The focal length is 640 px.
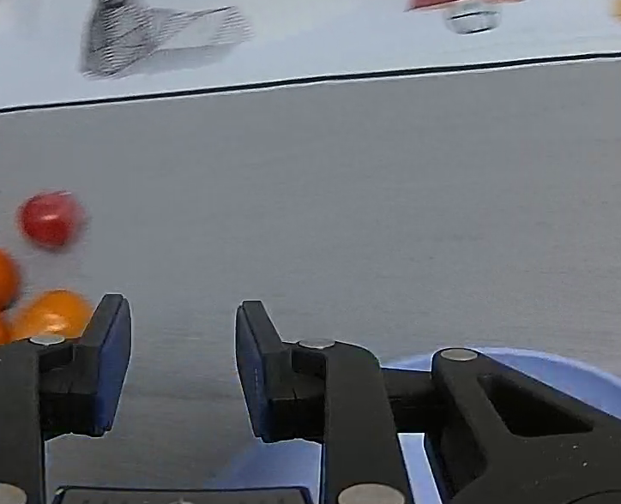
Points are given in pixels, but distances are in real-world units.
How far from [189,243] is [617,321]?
211 millimetres

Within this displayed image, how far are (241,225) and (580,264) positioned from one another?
170 millimetres

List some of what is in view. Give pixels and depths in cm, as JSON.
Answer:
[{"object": "blue bowl", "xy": [619, 400], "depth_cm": 21.8}]

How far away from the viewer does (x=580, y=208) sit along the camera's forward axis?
0.304 m

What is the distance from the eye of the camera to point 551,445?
0.072 metres

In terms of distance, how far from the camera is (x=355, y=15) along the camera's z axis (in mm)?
413

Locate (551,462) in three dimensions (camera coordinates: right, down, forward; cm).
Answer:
(2.9, 2.5, 6.8)

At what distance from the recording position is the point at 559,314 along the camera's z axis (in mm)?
271

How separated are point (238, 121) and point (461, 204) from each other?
0.144 m

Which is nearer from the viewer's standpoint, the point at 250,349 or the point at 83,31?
the point at 250,349

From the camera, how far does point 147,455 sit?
0.252 m

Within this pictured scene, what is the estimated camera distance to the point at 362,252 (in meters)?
0.307

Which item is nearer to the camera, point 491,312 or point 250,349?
point 250,349

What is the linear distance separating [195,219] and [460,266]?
0.137m

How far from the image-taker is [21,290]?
31.1 cm

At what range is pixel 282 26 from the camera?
1.376ft

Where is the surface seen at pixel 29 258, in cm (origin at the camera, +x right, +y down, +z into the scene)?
(-15.1, 0.6, 32.5)
